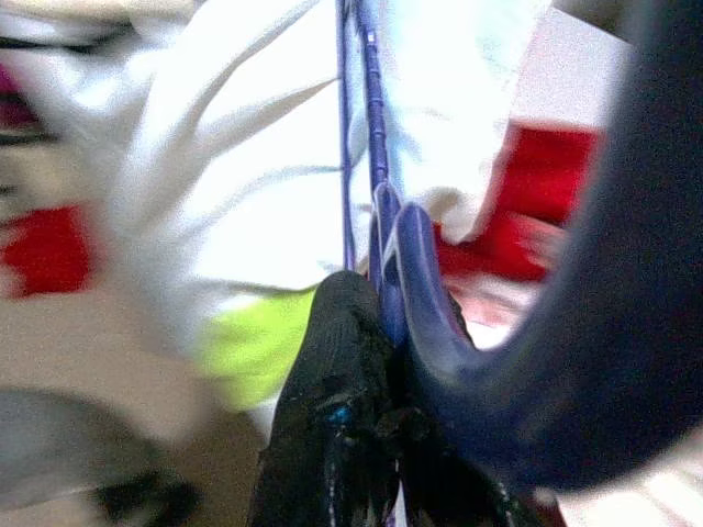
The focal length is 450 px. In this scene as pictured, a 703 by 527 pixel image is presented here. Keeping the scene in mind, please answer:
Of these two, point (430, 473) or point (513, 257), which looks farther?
point (513, 257)

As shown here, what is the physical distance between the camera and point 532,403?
0.190 ft

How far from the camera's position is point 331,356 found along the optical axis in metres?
0.064

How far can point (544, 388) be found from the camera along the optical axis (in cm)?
5.7

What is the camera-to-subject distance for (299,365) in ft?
0.215

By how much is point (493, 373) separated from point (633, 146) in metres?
0.034

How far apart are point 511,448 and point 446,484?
0.010m

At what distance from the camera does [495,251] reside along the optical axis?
0.253m

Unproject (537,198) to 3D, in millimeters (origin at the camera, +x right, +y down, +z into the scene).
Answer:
(106, -34, 252)

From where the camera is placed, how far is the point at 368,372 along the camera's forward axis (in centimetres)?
6.3

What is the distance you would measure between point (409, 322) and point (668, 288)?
0.112 ft

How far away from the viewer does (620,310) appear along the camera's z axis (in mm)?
50

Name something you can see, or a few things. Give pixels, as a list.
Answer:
- purple wire hanger (372, 166)

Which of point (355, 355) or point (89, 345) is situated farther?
point (89, 345)

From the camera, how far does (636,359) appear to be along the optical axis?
0.050 meters

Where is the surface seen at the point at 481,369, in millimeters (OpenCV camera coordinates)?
(19, 16, 66)
